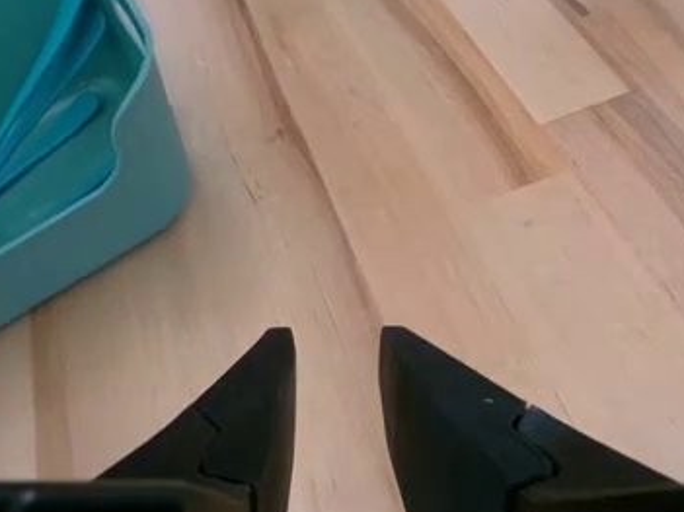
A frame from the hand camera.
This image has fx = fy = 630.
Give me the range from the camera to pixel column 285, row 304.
9.7 in

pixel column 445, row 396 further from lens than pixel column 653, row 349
no

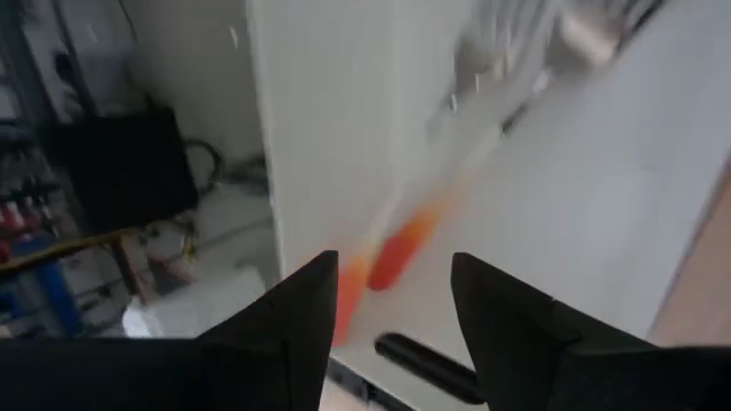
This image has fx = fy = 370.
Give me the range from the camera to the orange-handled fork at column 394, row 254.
7.8 in

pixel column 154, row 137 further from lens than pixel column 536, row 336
yes

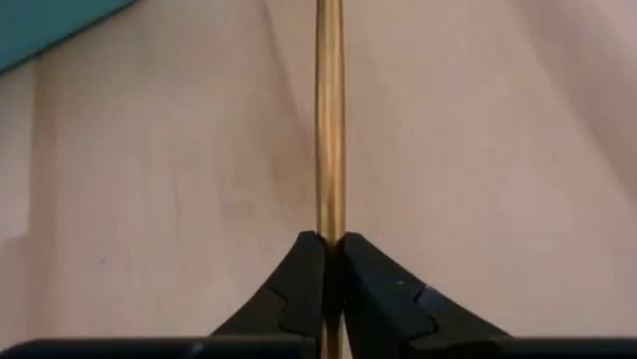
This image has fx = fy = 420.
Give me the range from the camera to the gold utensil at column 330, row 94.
4.3 in

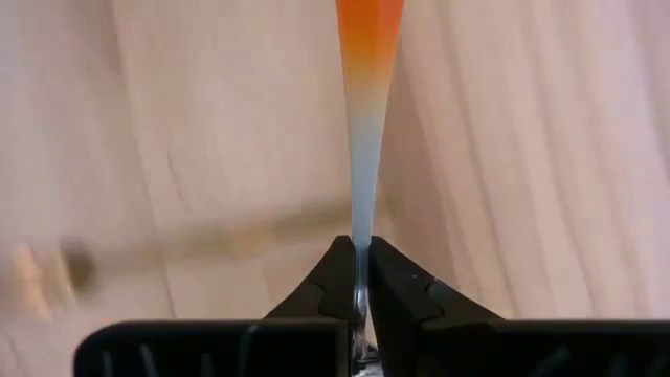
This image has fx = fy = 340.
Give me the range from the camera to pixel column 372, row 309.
3.8 in

